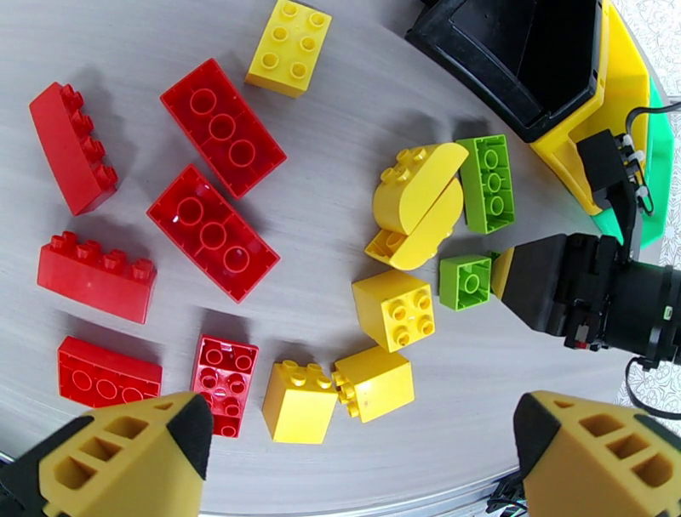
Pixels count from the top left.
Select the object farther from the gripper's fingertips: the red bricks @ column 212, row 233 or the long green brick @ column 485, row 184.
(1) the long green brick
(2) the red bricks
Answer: 1
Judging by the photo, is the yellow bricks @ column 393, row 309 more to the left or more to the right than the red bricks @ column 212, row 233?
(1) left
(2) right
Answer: 2
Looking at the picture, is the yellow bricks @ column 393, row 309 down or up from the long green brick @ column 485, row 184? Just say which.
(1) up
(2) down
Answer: 2
